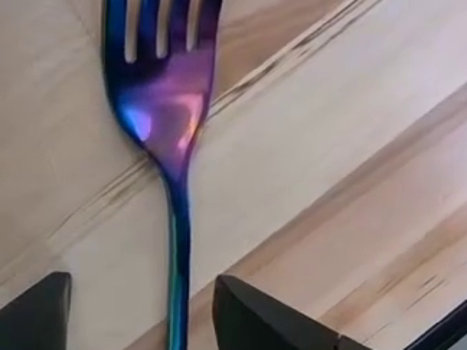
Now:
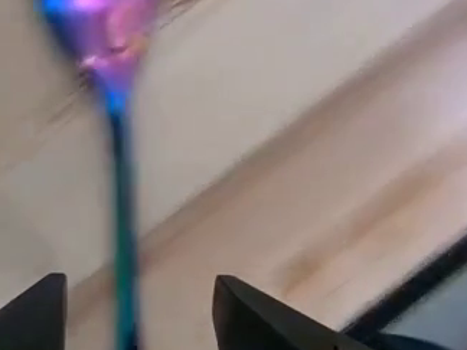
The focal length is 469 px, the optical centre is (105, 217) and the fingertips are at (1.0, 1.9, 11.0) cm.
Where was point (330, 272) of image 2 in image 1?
[367, 319]
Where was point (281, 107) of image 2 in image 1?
[320, 175]
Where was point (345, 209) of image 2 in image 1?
[377, 262]
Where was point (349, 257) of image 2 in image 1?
[384, 303]
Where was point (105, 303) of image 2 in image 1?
out of view
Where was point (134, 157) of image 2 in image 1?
[190, 224]
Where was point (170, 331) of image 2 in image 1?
out of view
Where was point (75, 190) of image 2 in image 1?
[133, 257]
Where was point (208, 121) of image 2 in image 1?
[259, 188]
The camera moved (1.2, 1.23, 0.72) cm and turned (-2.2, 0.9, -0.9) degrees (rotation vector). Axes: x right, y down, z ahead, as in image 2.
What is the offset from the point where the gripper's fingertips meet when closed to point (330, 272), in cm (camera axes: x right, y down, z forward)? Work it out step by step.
Match in image 1: (367, 319)
Lens distortion: small
With the camera's turn undone = (367, 319) rotated by (2.2, -0.9, 0.9) degrees = (354, 303)
Shift in y = 303 - 272 = 31 px
Pixels from centre = 303 - 217 = 86 px
Depth = (focal length * move down - pixels from centre * move ahead) / shift = (469 * 1.23 - 86 * 0.72) / 31 = (576.87 - 61.92) / 31 = 514.95 / 31 = 16.6 cm
Right of the camera = (x - centre x) * depth / focal length = (330 - 105) * 16.6 / 469 = 8.0 cm
Down from the camera = (y - centre y) * depth / focal length = (272 - 217) * 16.6 / 469 = 1.9 cm
From the fingertips = (right, down, depth) - fingertips = (8.0, 1.9, 16.6) - (1.0, 1.9, 11.0) = (7.0, 0.0, 5.6) cm
Is that point where the fingertips would close? no
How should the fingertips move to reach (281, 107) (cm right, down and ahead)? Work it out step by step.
Match in image 1: (320, 175)
Lens distortion: small
With the camera's turn undone = (320, 175) rotated by (2.2, -0.9, 0.9) degrees = (313, 160)
Shift in y = 160 - 107 = 53 px
Pixels from centre = 160 - 217 = -57 px
Depth = (focal length * move down - pixels from centre * move ahead) / shift = (469 * 1.23 - (-57) * 0.72) / 53 = (576.87 - (-41.04)) / 53 = 617.91 / 53 = 11.7 cm
Right of the camera = (x - centre x) * depth / focal length = (281 - 105) * 11.7 / 469 = 4.4 cm
Down from the camera = (y - centre y) * depth / focal length = (107 - 217) * 11.7 / 469 = -2.7 cm
From the fingertips = (right, down, depth) - fingertips = (4.4, -2.7, 11.7) - (1.0, 1.9, 11.0) = (3.4, -4.6, 0.7) cm
Is that point where the fingertips would close? no
